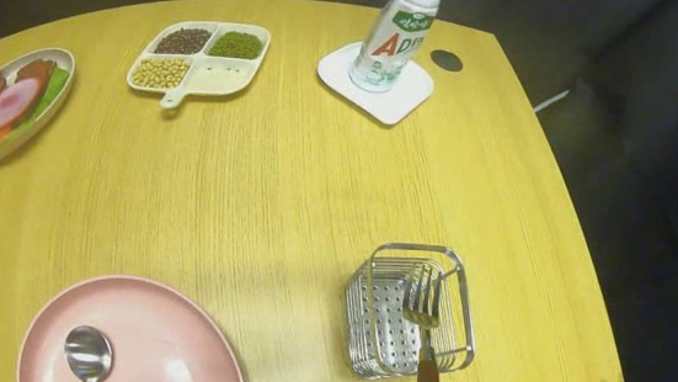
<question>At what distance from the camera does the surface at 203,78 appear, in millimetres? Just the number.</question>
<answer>449</answer>
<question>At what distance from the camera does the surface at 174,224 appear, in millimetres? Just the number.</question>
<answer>352</answer>
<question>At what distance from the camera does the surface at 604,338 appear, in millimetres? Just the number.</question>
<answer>389</answer>
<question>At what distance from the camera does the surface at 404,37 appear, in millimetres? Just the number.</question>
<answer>426</answer>
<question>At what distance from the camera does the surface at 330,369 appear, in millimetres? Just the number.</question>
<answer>310</answer>
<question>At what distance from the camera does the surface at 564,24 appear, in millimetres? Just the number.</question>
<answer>633</answer>
